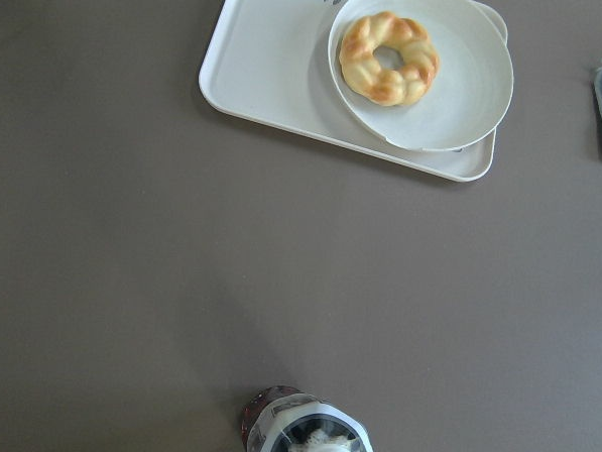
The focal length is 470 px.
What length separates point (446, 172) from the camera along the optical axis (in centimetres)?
44.4

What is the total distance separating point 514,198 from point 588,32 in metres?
0.223

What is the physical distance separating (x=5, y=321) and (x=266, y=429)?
0.771ft

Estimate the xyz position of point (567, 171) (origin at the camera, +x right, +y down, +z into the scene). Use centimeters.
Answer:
(26.1, -5.4, 46.0)

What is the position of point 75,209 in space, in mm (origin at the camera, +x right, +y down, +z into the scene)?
(-191, -14, 396)

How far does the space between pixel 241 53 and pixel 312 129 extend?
10.1 cm

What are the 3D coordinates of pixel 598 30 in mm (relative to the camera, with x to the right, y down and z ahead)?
(325, -213, 512)

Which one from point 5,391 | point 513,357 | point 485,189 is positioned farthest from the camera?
point 485,189

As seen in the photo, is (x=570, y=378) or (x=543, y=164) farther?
(x=543, y=164)

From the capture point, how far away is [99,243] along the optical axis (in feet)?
1.281

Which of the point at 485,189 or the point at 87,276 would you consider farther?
the point at 485,189

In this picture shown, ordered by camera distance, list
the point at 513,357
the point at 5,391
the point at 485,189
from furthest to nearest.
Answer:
1. the point at 485,189
2. the point at 513,357
3. the point at 5,391

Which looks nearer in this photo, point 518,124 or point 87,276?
point 87,276

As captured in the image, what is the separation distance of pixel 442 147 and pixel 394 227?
89 mm

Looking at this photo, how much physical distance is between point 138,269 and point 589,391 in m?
0.398

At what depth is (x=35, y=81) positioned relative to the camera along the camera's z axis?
422 mm

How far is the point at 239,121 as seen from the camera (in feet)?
1.423

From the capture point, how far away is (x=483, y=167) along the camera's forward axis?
44.9 centimetres

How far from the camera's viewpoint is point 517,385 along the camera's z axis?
15.65 inches

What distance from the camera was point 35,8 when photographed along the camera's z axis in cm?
44.2

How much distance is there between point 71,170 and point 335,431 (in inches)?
12.09

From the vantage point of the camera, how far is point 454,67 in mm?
472

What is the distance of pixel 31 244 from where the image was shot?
0.384 metres
